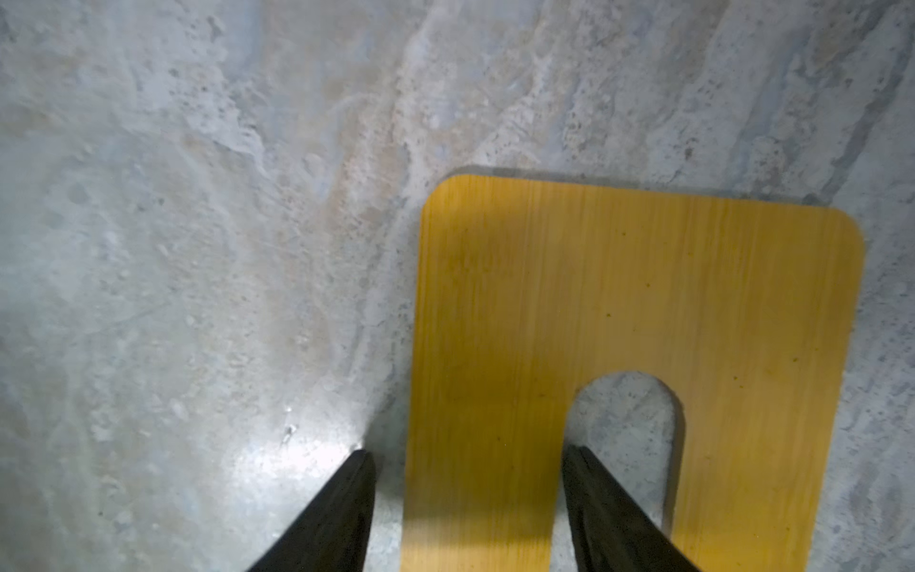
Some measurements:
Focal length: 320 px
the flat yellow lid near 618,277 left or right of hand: Right
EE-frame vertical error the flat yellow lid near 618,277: 4.8 centimetres up
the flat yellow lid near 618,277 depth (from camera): 9.2 centimetres
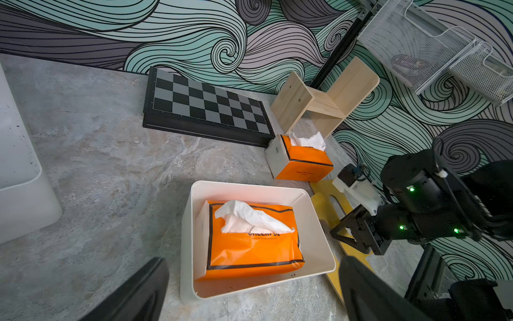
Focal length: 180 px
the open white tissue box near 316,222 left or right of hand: Right
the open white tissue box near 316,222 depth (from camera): 32.4 centimetres
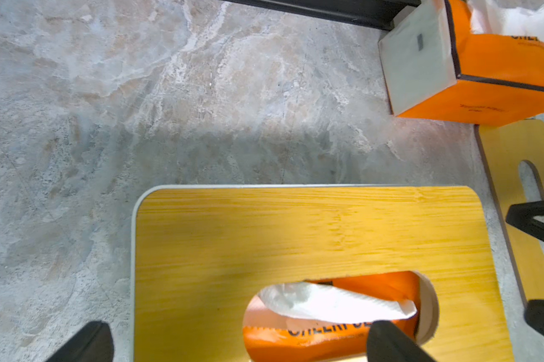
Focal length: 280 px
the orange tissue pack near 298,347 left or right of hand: Right
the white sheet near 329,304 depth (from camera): 15.2 centimetres
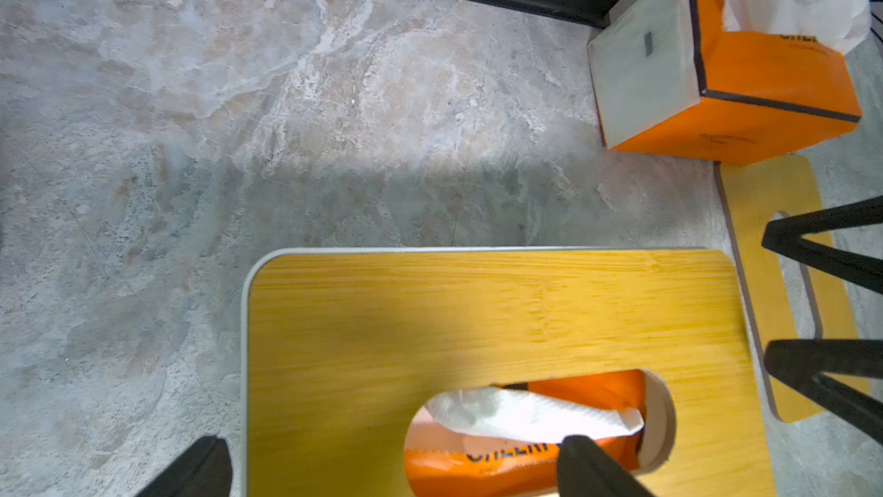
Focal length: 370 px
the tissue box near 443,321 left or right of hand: Right
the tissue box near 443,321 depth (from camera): 14.0 centimetres
